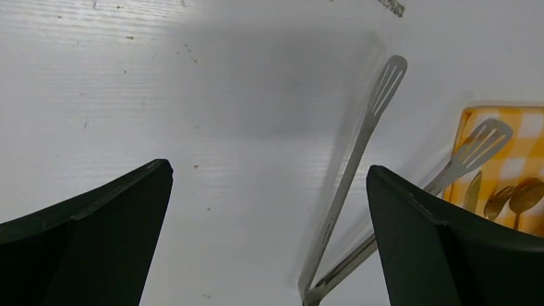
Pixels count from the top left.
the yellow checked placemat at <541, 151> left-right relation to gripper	right
